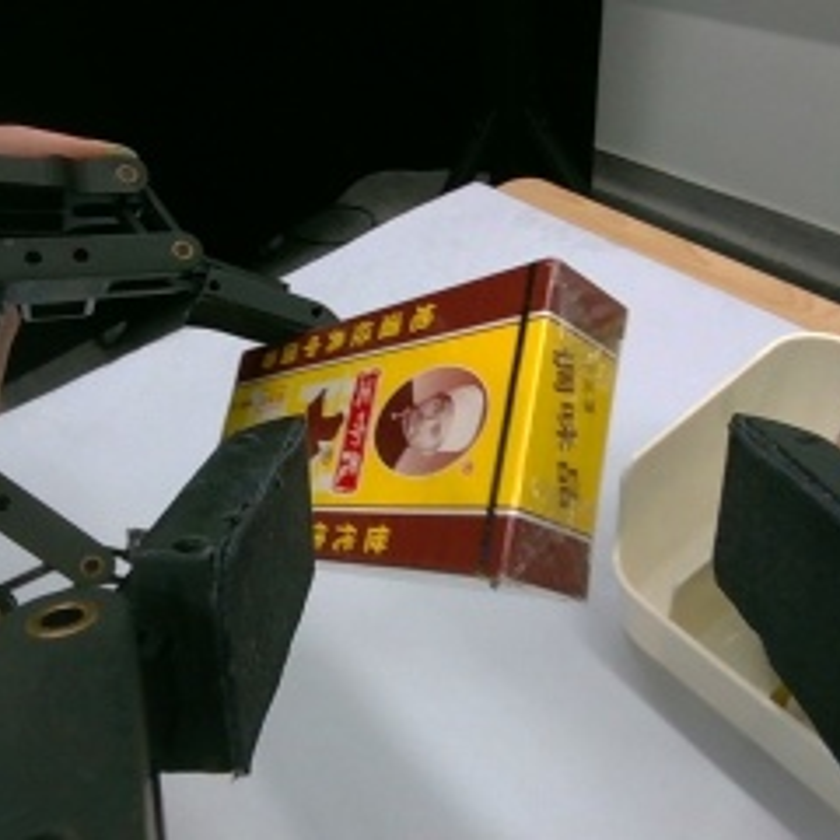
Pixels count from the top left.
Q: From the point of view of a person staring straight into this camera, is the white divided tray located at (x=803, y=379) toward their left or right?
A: Left
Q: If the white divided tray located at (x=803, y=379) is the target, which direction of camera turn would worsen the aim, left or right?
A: Left
